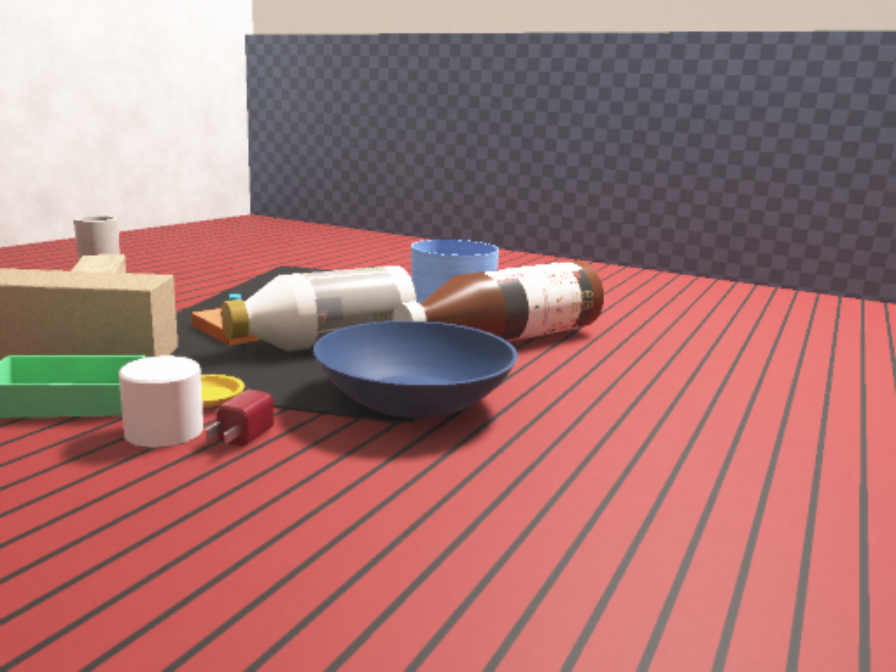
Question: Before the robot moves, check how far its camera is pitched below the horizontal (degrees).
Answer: 17 deg

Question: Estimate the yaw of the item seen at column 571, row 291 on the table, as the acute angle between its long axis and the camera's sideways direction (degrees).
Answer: 37 deg

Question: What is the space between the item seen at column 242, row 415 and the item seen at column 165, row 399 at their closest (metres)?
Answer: 0.014 metres

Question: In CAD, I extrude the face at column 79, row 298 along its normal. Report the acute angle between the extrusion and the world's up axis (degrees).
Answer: 89 deg

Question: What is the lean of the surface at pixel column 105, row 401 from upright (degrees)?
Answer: 0 deg

